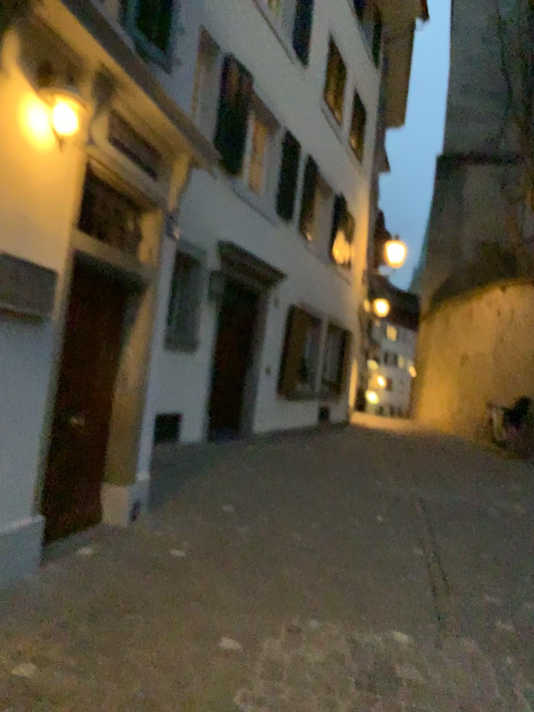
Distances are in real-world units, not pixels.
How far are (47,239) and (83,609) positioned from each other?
196cm

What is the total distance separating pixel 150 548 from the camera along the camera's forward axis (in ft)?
13.5

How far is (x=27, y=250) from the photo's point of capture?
312cm

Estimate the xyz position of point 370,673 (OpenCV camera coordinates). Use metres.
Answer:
(0.49, 1.53, 2.83)

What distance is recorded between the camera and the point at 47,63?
3127mm

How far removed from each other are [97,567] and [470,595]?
2429 mm

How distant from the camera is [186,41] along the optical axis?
4.53 meters

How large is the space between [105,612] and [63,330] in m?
1.64

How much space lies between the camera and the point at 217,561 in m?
4.02

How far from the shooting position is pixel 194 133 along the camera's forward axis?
4645mm

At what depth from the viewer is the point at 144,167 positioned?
4.25m

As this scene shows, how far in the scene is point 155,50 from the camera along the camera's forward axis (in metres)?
4.10

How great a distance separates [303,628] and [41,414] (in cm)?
185

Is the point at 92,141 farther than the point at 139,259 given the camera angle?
No

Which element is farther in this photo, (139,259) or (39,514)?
(139,259)

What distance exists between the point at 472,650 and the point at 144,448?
106 inches

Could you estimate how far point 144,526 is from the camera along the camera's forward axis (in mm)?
4602

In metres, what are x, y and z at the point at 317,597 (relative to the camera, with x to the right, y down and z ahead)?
(0.31, 1.52, 3.66)

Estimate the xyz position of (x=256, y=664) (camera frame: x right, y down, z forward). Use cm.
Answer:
(-5, 146, 277)

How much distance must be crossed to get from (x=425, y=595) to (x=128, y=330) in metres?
2.84
